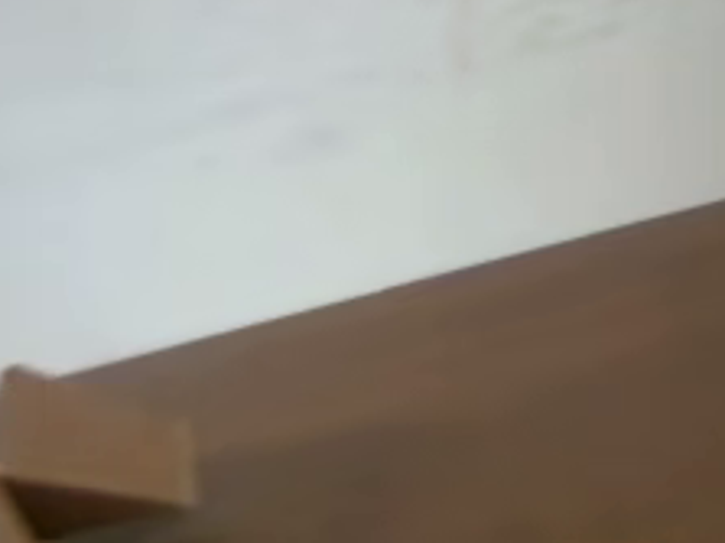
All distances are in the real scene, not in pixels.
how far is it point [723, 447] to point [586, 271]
19.5 cm

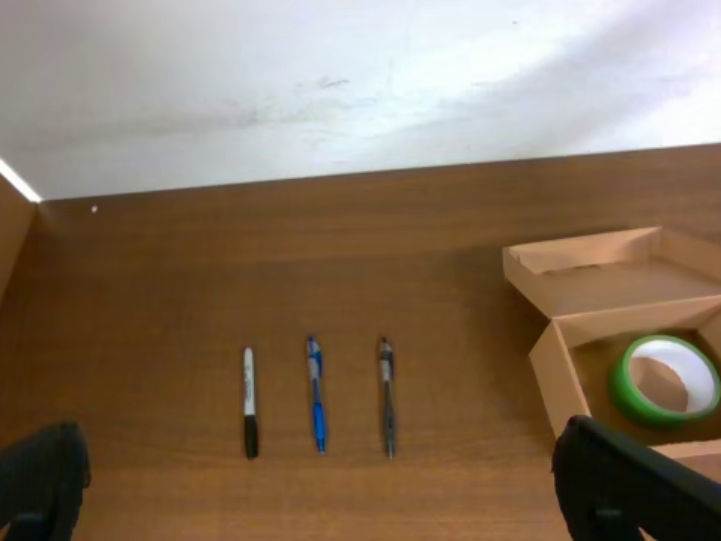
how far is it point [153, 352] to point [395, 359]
31.8 cm

